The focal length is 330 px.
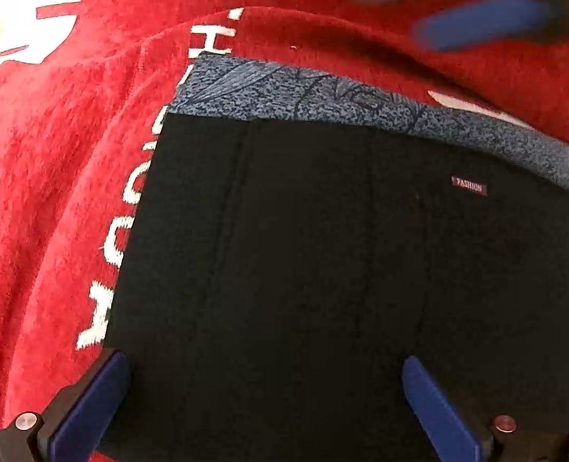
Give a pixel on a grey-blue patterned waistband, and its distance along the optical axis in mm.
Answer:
(314, 98), 150 mm

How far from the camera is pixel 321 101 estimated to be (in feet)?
0.49

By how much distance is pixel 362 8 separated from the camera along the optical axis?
19.0cm

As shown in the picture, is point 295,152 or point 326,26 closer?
point 295,152

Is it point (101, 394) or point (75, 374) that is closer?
point (101, 394)

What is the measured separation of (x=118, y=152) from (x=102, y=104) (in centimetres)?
6.5

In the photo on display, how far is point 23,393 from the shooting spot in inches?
4.21

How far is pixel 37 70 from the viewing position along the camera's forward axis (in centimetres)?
20.2

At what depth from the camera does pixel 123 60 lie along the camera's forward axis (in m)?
0.21

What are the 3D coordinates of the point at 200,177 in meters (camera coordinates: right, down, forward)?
(-0.035, -0.023, 0.136)

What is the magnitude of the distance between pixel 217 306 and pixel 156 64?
0.18m

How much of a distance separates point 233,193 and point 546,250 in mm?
156

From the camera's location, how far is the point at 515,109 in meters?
0.20

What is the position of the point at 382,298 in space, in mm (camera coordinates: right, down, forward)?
(36, 24, 117)

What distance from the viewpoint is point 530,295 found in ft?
0.39

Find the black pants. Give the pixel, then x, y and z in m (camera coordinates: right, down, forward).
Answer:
(367, 278), at (0.031, 0.017, 0.120)

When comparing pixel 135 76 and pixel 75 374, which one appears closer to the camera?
pixel 75 374

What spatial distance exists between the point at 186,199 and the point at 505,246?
0.14 metres

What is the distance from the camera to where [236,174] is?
0.443ft
